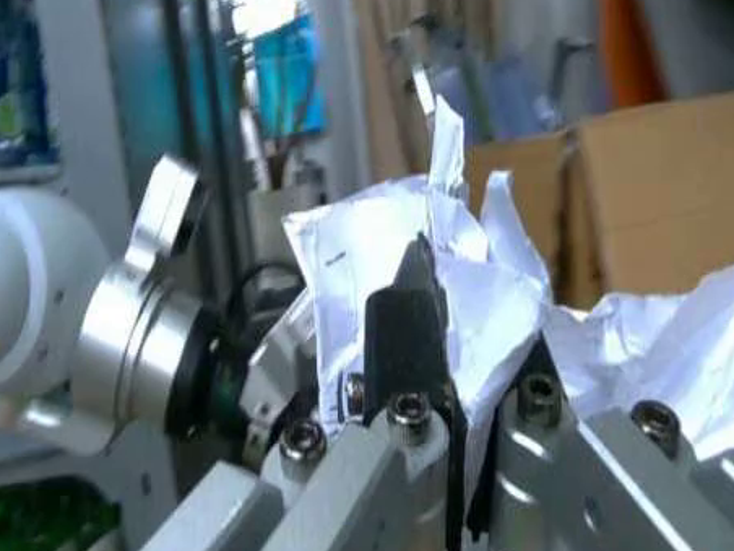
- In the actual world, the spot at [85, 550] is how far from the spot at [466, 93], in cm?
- 86.7 centimeters
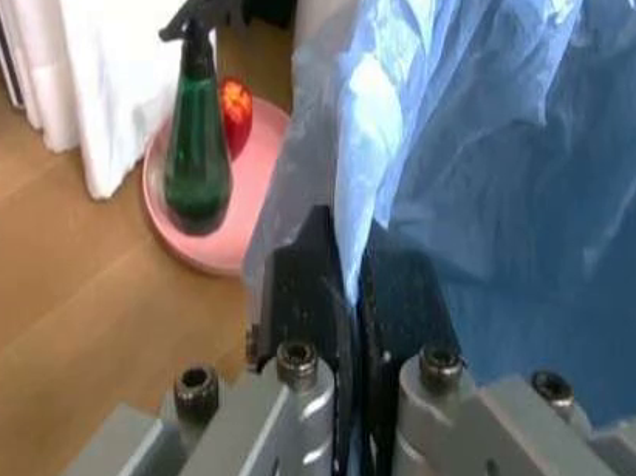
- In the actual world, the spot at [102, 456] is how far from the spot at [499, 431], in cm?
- 5.9 centimeters
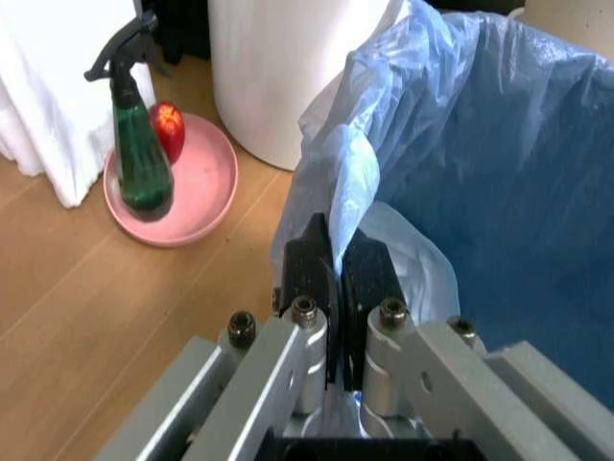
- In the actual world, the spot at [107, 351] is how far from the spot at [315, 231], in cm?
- 41.7 centimeters
